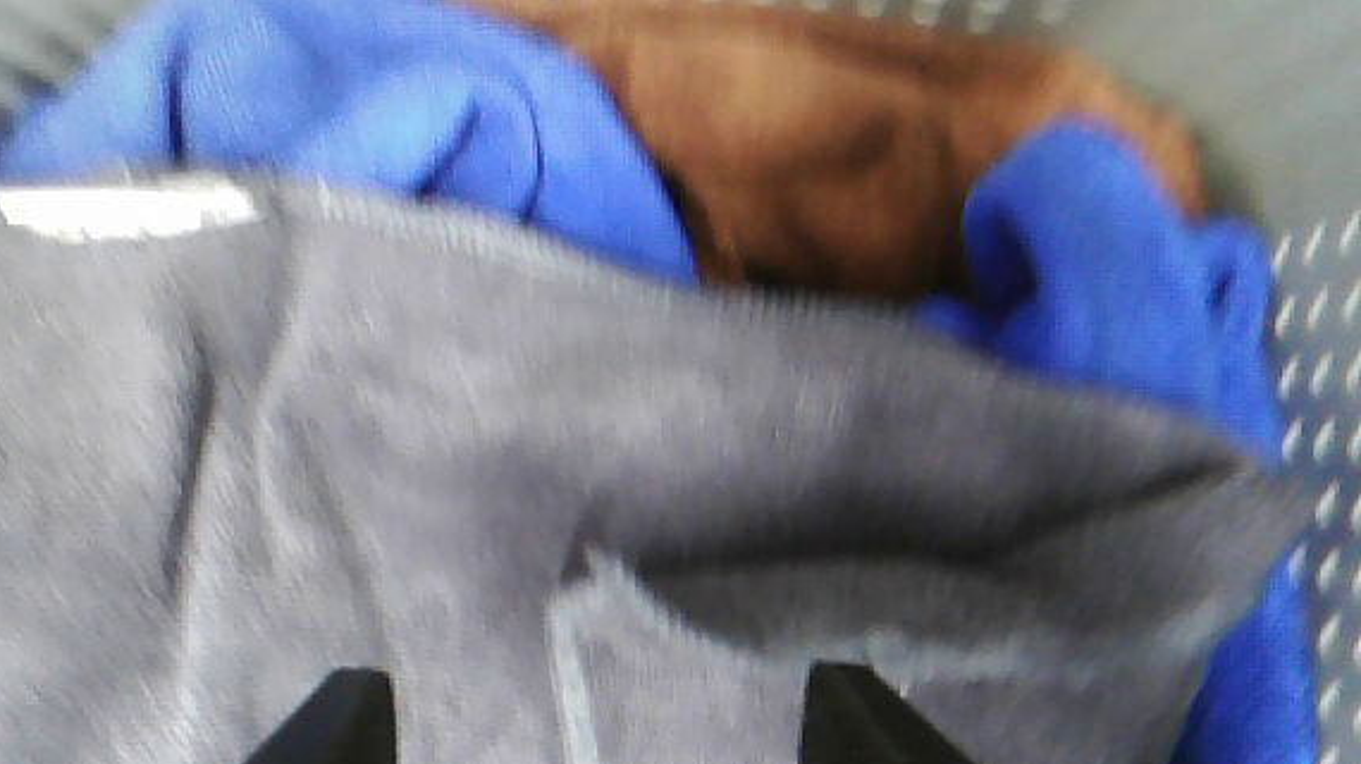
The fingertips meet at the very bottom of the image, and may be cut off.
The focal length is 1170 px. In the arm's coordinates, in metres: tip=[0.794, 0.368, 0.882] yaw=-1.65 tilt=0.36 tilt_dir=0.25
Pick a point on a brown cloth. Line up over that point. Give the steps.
Brown cloth: pixel (836, 137)
Going straight down, the gripper lands at: (634, 633)
Gap right in the picture: about 0.033 m
Gap up in the picture: about 0.088 m
Picture right, in the arm's axes = (cos(yaw), sin(yaw)) = (cos(-1.65), sin(-1.65)) = (-0.079, -0.997)
Picture up, in the arm's axes = (-sin(yaw), cos(yaw)) = (0.997, -0.079)
Move = gap right * picture right + gap up * picture up = 0.033 * (-0.079, -0.997) + 0.088 * (0.997, -0.079) = (0.085, -0.040) m
New position = tip + move = (0.794, 0.368) + (0.085, -0.040) = (0.879, 0.328) m
Distance to move = sqrt(0.085^2 + (-0.040)^2) = 0.094 m
Lined up already (within 0.02 m)? 0.094 >= 0.02, so no
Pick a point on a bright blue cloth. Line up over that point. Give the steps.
Bright blue cloth: pixel (361, 101)
Going straight down, the gripper lands at: (634, 633)
Gap right in the picture: about -0.050 m
Gap up in the picture: about 0.088 m
Picture right, in the arm's axes = (cos(yaw), sin(yaw)) = (cos(-1.65), sin(-1.65)) = (-0.079, -0.997)
Picture up, in the arm's axes = (-sin(yaw), cos(yaw)) = (0.997, -0.079)
Move = gap right * picture right + gap up * picture up = -0.050 * (-0.079, -0.997) + 0.088 * (0.997, -0.079) = (0.092, 0.043) m
New position = tip + move = (0.794, 0.368) + (0.092, 0.043) = (0.886, 0.411) m
Distance to move = sqrt(0.092^2 + 0.043^2) = 0.102 m
Lined up already (within 0.02 m)? 0.102 >= 0.02, so no
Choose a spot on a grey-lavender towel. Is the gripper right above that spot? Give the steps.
Grey-lavender towel: pixel (313, 521)
Going straight down, the gripper lands at: (634, 633)
Gap right in the picture: about -0.053 m
Gap up in the picture: about 0.017 m
Picture right, in the arm's axes = (cos(yaw), sin(yaw)) = (cos(-1.65), sin(-1.65)) = (-0.079, -0.997)
Picture up, in the arm's axes = (-sin(yaw), cos(yaw)) = (0.997, -0.079)
Move = gap right * picture right + gap up * picture up = -0.053 * (-0.079, -0.997) + 0.017 * (0.997, -0.079) = (0.021, 0.051) m
New position = tip + move = (0.794, 0.368) + (0.021, 0.051) = (0.815, 0.419) m
Distance to move = sqrt(0.021^2 + 0.051^2) = 0.055 m
Lined up (within 0.02 m)? 0.055 >= 0.02, so no
